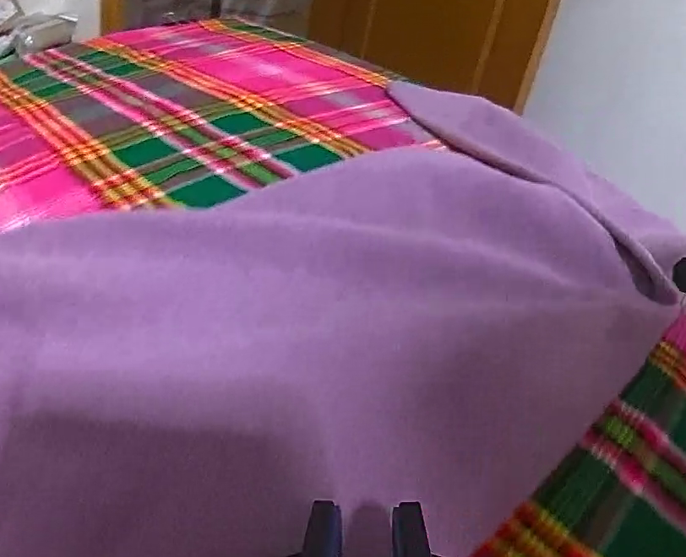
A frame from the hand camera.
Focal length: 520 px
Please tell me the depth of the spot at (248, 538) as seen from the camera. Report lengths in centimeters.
12.2 cm
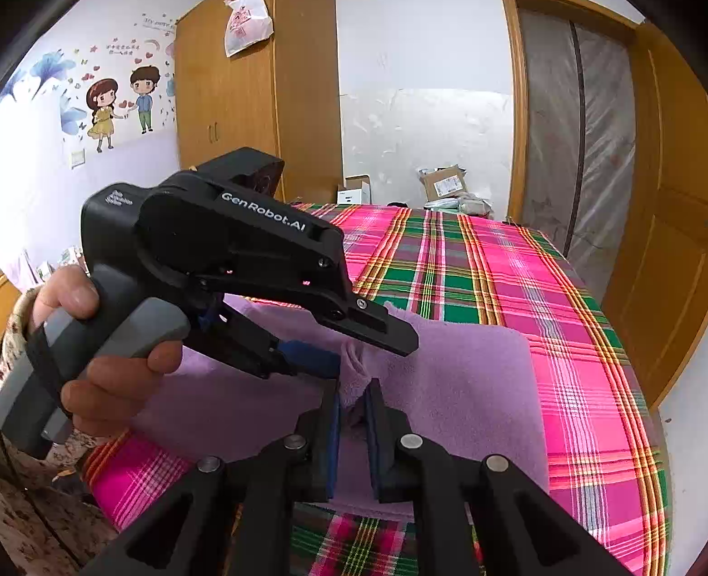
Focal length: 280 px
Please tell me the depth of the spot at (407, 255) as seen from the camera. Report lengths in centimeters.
41.0 cm
